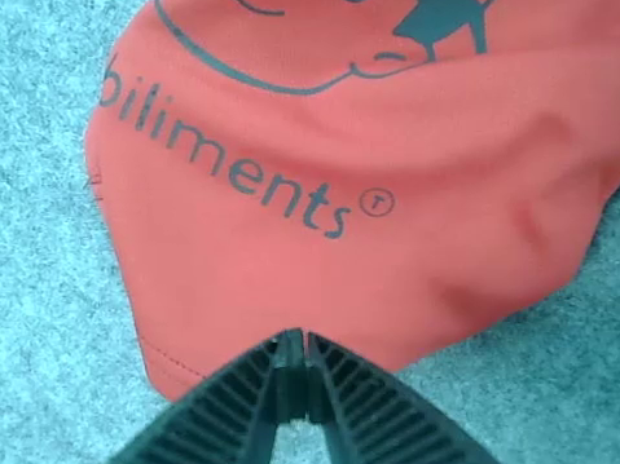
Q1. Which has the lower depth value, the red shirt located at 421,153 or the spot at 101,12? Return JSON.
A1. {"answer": "red shirt located at 421,153"}

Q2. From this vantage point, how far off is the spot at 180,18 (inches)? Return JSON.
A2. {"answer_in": 7.3}

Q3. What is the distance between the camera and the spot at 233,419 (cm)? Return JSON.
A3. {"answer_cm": 10.0}

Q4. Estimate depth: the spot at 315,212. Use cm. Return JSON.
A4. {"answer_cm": 18.8}

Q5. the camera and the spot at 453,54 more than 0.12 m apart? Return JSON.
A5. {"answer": true}

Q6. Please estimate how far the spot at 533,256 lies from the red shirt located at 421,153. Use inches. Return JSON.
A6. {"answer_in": 1.8}

